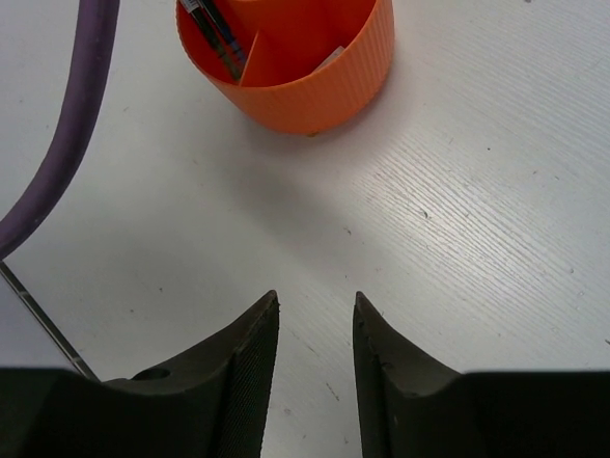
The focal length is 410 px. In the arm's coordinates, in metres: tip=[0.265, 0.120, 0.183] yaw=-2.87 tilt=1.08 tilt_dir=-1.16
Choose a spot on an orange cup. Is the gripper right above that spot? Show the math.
Orange cup: at (294, 96)
Going straight down, the gripper lands at: (378, 315)
Error right in the image ~ -0.039 m
Error up in the image ~ 0.134 m
Image right, in the arm's axes = (cos(yaw), sin(yaw)) = (cos(-2.87), sin(-2.87)) = (-0.963, -0.268)
Image up, in the arm's axes = (-sin(yaw), cos(yaw)) = (0.268, -0.963)
Move = error right * image right + error up * image up = -0.039 * (-0.963, -0.268) + 0.134 * (0.268, -0.963) = (0.073, -0.119) m
Target = tip + move = (0.265, 0.120) + (0.073, -0.119) = (0.338, 0.001) m
Length of the move = sqrt(0.073**2 + (-0.119)**2) = 0.140 m
Lined up (within 0.02 m)? 0.140 >= 0.02, so no
